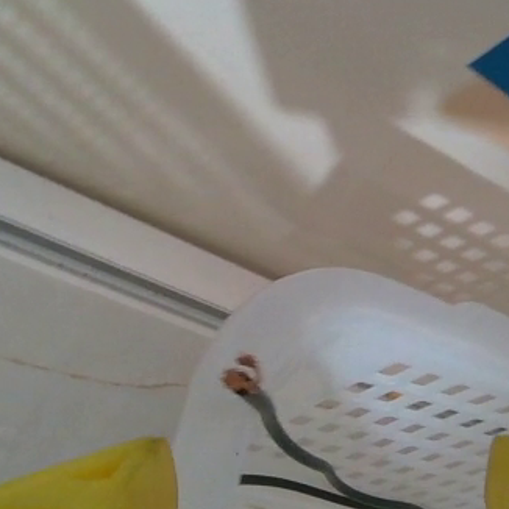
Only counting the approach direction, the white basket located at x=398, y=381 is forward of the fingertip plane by 2 inches.
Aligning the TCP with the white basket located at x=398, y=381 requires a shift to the right.
